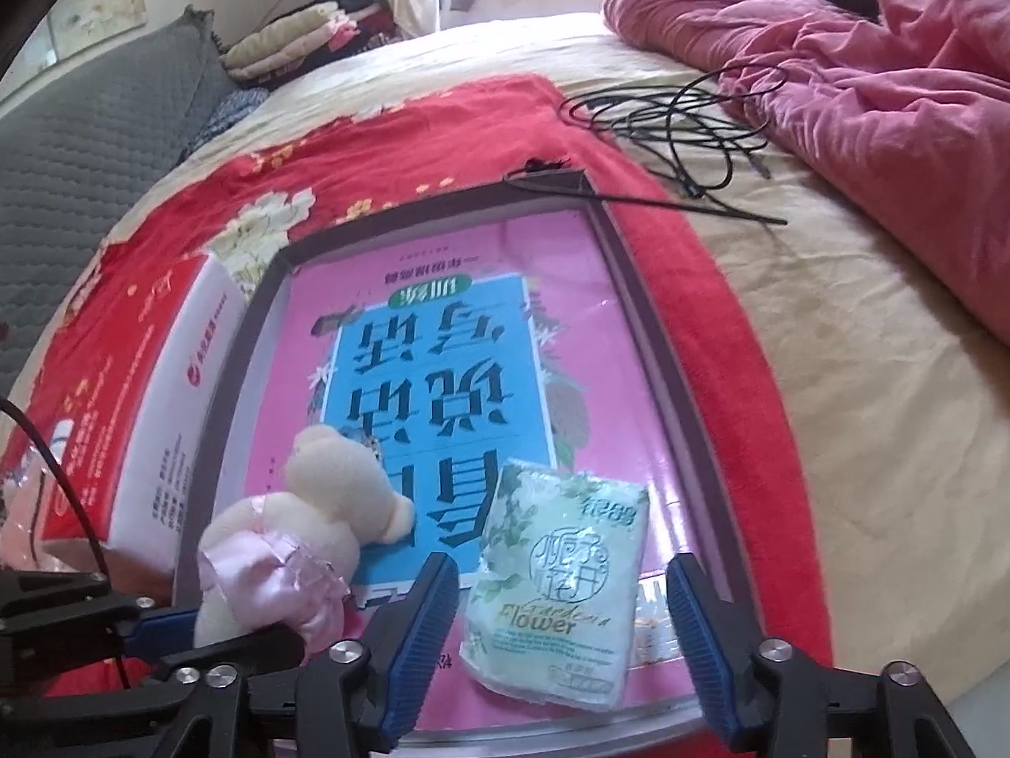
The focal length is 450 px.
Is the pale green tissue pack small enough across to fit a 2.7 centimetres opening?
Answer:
no
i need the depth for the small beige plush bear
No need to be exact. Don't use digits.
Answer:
twelve centimetres
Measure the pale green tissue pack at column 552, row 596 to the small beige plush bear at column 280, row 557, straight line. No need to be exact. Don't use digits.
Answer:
nine centimetres
